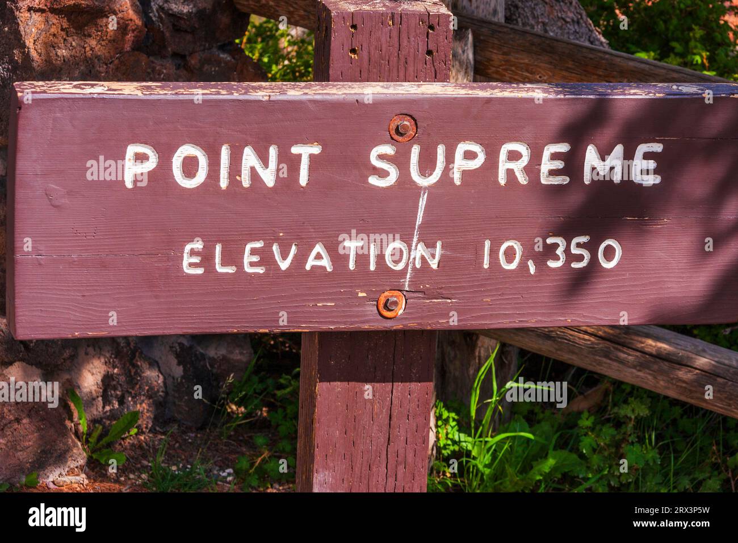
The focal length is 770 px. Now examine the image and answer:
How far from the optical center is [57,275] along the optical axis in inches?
59.9

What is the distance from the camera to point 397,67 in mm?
1715

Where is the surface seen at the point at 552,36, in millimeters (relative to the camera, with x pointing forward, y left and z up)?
(3525, -842, 1077)

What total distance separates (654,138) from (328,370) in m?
0.90

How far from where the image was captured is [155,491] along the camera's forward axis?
345 centimetres

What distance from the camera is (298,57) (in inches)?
188

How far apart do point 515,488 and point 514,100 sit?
2282 millimetres

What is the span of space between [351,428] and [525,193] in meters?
0.68

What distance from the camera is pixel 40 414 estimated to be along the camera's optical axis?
352cm

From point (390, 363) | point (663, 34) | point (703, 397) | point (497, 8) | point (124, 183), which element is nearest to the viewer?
point (124, 183)

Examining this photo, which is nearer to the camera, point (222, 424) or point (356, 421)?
point (356, 421)

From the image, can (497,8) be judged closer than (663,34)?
Yes

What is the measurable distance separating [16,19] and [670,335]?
120 inches

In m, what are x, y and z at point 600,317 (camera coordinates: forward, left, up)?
(1.77, -0.53, -0.11)

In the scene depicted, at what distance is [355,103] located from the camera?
1571mm

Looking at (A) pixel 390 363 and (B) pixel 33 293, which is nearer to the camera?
(B) pixel 33 293

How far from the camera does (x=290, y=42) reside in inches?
194

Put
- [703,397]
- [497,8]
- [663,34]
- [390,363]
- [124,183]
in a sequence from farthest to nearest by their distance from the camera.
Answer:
[663,34] > [497,8] > [703,397] > [390,363] > [124,183]

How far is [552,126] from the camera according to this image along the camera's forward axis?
165 centimetres

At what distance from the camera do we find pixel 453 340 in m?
3.82

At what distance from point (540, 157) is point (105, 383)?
2812 millimetres

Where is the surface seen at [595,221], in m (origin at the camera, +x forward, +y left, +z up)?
(1.71, -0.50, 0.11)

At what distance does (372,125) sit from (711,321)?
0.95 metres
